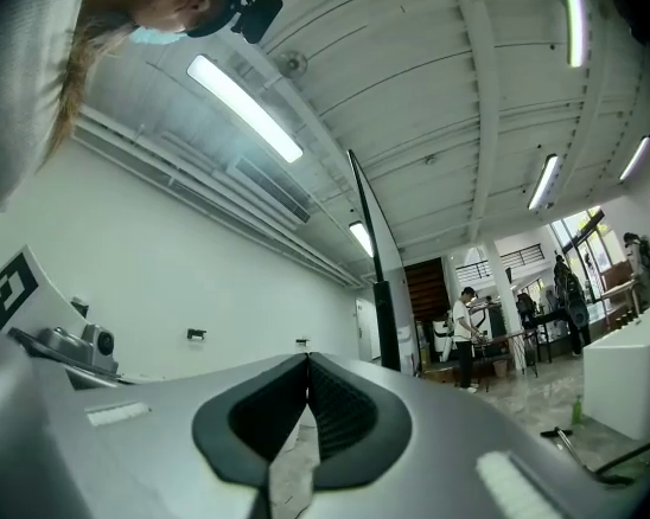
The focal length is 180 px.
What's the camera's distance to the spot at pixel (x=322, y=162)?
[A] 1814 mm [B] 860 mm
A
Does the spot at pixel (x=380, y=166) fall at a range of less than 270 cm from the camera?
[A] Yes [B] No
A
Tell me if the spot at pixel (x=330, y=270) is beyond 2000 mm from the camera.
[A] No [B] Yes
B
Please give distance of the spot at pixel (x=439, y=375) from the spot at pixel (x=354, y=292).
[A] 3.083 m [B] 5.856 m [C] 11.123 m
A
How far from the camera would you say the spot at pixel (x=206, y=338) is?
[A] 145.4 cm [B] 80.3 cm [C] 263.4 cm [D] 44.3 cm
A
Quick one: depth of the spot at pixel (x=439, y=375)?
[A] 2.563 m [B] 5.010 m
A
